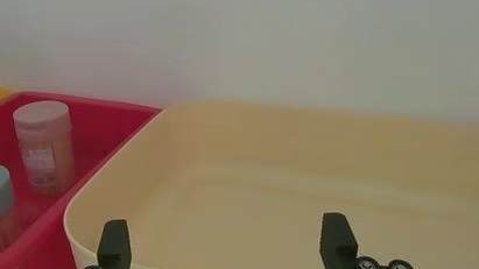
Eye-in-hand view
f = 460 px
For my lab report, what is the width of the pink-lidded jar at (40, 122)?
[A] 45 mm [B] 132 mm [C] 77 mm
A
